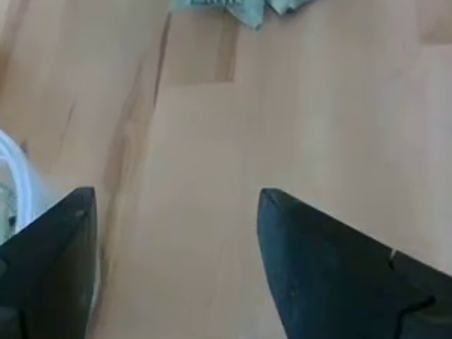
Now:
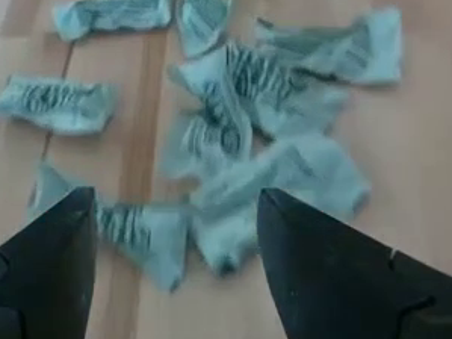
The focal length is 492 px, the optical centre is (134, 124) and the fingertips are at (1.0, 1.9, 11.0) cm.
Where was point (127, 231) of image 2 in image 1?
out of view
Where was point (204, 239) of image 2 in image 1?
[275, 0]
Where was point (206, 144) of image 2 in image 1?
out of view
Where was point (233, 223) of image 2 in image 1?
out of view
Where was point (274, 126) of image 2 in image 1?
out of view
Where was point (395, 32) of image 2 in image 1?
out of view
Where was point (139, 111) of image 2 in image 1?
out of view
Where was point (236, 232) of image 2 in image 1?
out of view
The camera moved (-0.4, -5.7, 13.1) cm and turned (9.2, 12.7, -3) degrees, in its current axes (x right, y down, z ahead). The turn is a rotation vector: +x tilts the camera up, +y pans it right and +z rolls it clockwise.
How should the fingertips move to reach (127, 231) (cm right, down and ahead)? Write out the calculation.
Match in image 1: out of view, so can't triangulate
Depth ≈ 15.8 cm
Right of the camera = (x - centre x) × depth / focal length = (127 - 134) × 15.8 / 492 = -0.2 cm
Down from the camera = (y - centre y) × depth / focal length = (231 - 124) × 15.8 / 492 = 3.4 cm
From the fingertips = (right, down, depth) - fingertips = (-0.2, 3.4, 15.8) - (1.0, 1.9, 11.0) = (-1.2, 1.5, 4.8) cm
Between the fingers? no
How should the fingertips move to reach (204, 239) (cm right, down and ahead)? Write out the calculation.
Match in image 1: (275, 0)
Lens distortion: small
With the camera's turn undone = (275, 0) rotated by (-9.2, -12.7, 3) degrees = (164, 89)
Disparity in y = 89 - 239 = -150 px
Pixels from centre = 89 - 124 = -35 px
Depth = (focal length × move down - pixels from centre × move ahead) / disparity = (492 × (-5.7) - (-35) × 13.1) / (-150) = (-2804.4 - (-458.5)) / (-150) = -2345.9 / (-150) = 15.6 cm
Right of the camera = (x - centre x) × depth / focal length = (204 - 134) × 15.6 / 492 = 2.2 cm
Down from the camera = (y - centre y) × depth / focal length = (239 - 124) × 15.6 / 492 = 3.6 cm
From the fingertips = (right, down, depth) - fingertips = (2.2, 3.6, 15.6) - (1.0, 1.9, 11.0) = (1.2, 1.7, 4.6) cm
Between the fingers? no
